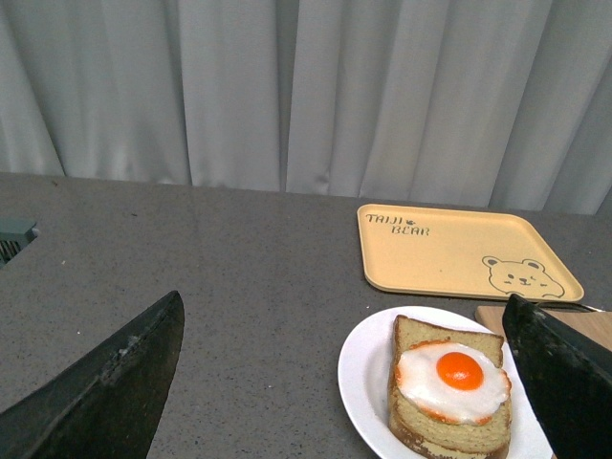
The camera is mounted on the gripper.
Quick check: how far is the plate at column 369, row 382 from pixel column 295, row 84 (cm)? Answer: 46.9 cm
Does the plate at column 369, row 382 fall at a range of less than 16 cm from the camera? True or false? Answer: false
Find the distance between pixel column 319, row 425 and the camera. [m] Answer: 0.355 m
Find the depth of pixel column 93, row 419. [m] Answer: 0.063 m
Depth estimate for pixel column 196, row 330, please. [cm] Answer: 44.4 cm
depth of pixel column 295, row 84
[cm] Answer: 62.2 cm
